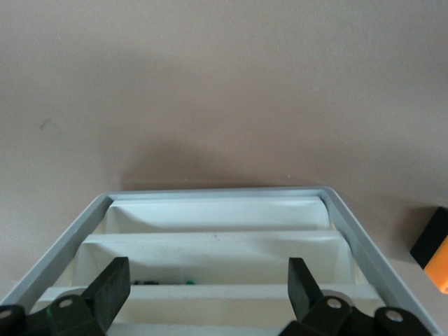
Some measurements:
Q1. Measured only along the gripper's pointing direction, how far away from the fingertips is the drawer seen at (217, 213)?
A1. ~160 millimeters

